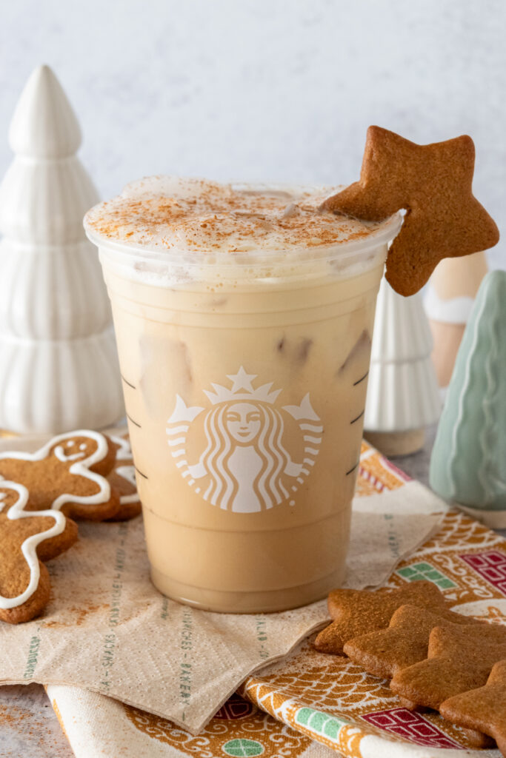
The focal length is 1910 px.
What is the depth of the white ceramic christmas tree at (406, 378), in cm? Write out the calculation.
Endpoints: (414, 295), (397, 457)
True size ≈ 6.0 cm
Apparent size = √((414 − 397)² + (457 − 295)²) = 163 px
Distance from the camera = focal length × true size ÷ apparent size = 1910 × 6.0 ÷ 163 = 70.3 cm
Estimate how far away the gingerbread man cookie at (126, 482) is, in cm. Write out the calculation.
Endpoints: (120, 434), (126, 520)
True size ≈ 3.0 cm
Apparent size = √((126 − 120)² + (520 − 434)²) = 86 px
Distance from the camera = focal length × true size ÷ apparent size = 1910 × 3.0 ÷ 86 = 66.6 cm
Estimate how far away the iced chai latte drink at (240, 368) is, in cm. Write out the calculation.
Endpoints: (246, 185), (246, 614)
True size ≈ 13.1 cm
Apparent size = 614 − 185 = 429 px
Distance from the camera = focal length × true size ÷ apparent size = 1910 × 13.1 ÷ 429 = 58.3 cm
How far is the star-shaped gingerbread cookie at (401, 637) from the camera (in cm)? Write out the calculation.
Endpoints: (343, 650), (474, 620)
True size ≈ 4.0 cm
Apparent size = √((474 − 343)² + (650 − 620)²) = 134 px
Distance from the camera = focal length × true size ÷ apparent size = 1910 × 4.0 ÷ 134 = 57.0 cm
